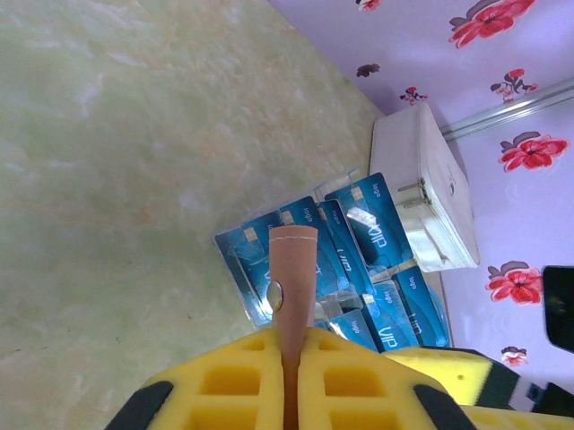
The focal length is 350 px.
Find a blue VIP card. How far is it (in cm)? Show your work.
Position in the image: (365, 201)
Opposite edges: (352, 184), (389, 267)
Size in pixels = √((389 - 352)² + (267 - 184)²) = 91 px
Actual size ≈ 8.3 cm
Distance from the camera = focal length · actual size / size in pixels = 350 · 8.3 / 91 = 31.9 cm
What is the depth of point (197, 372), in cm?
6.7
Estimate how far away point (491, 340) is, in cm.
70.3
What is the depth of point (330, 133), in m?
0.505
